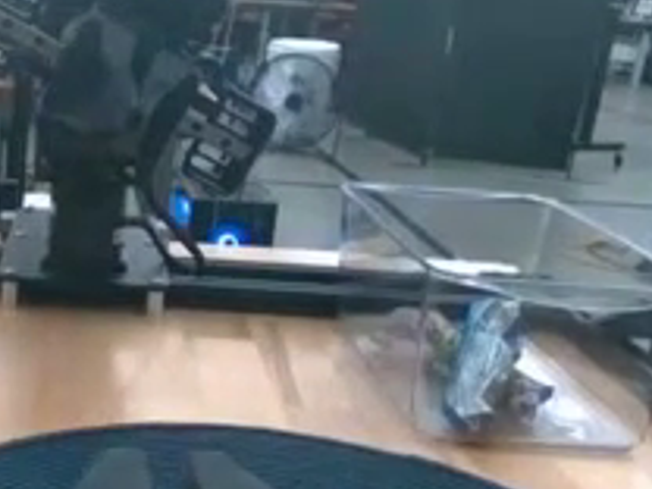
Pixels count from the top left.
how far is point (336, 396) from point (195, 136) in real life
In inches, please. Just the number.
7.2
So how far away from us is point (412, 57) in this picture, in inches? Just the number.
206.9
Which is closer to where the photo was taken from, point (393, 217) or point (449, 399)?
point (449, 399)
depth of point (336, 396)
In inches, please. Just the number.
25.2
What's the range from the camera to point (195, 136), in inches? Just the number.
23.8
